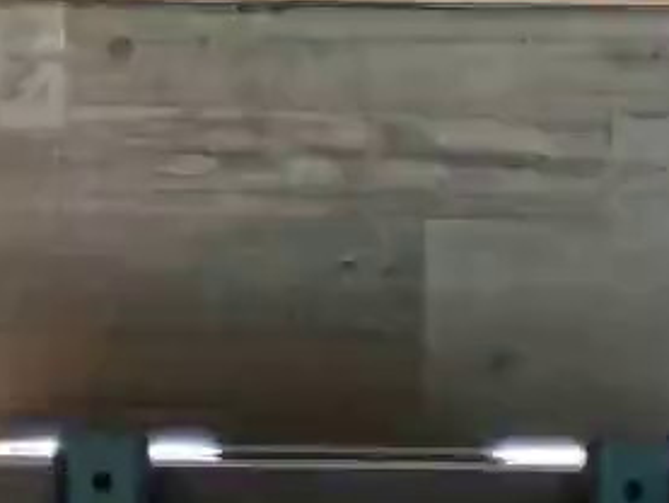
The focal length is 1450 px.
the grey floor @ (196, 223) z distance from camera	0.982 meters
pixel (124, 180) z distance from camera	0.981 meters
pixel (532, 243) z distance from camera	0.986 meters
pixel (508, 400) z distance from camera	0.987 meters
